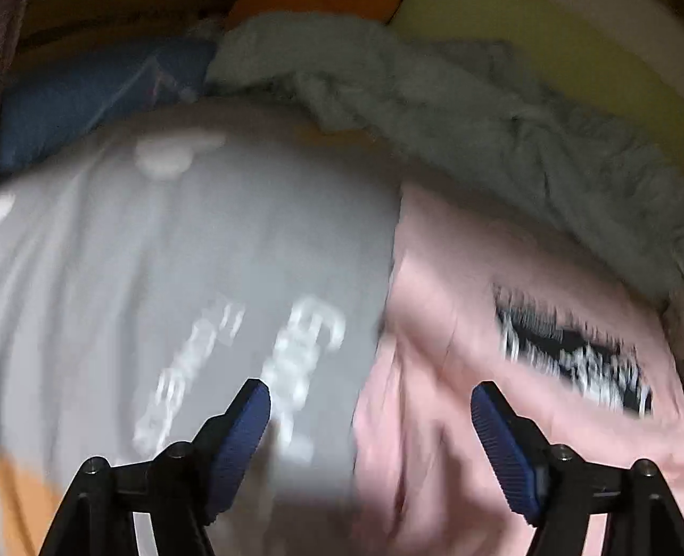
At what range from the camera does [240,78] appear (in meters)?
0.491

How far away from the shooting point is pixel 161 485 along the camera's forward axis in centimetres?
5.7

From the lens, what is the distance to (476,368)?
210mm

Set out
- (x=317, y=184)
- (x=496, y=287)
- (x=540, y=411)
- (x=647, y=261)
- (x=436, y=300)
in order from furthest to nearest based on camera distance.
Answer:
(x=647, y=261) → (x=317, y=184) → (x=496, y=287) → (x=436, y=300) → (x=540, y=411)

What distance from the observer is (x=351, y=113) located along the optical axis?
0.525m

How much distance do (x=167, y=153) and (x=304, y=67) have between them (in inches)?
12.02

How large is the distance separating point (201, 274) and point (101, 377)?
3.90 inches

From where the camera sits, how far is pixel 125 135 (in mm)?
337

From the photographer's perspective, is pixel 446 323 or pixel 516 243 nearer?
pixel 446 323

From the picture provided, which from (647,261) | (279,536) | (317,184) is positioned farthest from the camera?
(647,261)

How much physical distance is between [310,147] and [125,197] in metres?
0.247

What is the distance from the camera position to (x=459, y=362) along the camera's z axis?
0.691ft

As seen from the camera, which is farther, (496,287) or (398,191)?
(398,191)

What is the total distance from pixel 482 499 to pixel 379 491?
0.198 ft

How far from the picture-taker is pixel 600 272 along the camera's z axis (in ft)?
1.349

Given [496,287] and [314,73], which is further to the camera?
[314,73]

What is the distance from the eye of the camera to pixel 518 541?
120 millimetres

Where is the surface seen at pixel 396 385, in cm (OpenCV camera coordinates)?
(3.3, 6.5, 18.9)

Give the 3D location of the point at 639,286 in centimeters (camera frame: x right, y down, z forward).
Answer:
(53.2, 0.5, 40.7)

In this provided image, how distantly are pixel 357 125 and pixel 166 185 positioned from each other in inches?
14.25

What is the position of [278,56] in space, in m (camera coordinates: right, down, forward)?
(-0.122, -0.397, 0.483)

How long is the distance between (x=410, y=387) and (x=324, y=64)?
548 millimetres

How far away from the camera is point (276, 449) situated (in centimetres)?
14.4
